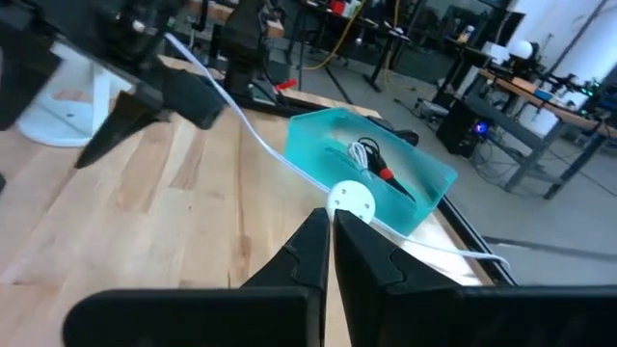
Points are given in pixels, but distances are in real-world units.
measured distance the spot at 363,67 to the spot at 490,259:
4.72 meters
the spot at 363,67 observed depth:
4.79 meters
the spot at 155,114 compared to the spot at 441,280, nearer:
the spot at 441,280
